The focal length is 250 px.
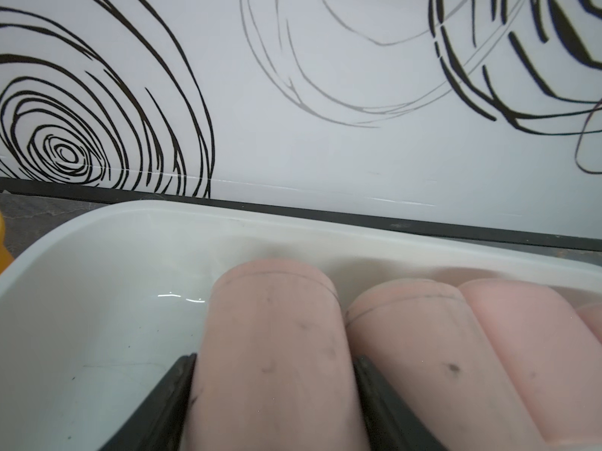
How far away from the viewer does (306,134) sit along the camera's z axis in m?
0.246

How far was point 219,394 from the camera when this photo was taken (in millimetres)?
67

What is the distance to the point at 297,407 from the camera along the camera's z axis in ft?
0.212

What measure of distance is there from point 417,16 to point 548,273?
0.604 feet

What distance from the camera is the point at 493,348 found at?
116mm

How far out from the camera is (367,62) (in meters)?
0.213

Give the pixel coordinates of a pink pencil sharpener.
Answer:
(271, 312)

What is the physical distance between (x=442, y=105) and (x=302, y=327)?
0.242 metres

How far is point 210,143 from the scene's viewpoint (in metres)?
0.241

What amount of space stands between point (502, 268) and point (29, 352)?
250 mm

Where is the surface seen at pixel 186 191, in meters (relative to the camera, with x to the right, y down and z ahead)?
(-0.130, -0.036, 0.271)

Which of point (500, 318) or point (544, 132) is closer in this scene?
point (500, 318)

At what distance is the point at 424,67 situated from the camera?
22.0 centimetres

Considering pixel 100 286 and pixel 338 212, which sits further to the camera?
pixel 338 212

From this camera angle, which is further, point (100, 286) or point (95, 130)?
point (95, 130)

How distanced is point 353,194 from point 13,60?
0.327 m

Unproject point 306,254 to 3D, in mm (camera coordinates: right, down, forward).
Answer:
(2, 16, 155)

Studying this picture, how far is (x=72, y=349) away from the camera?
0.398ft
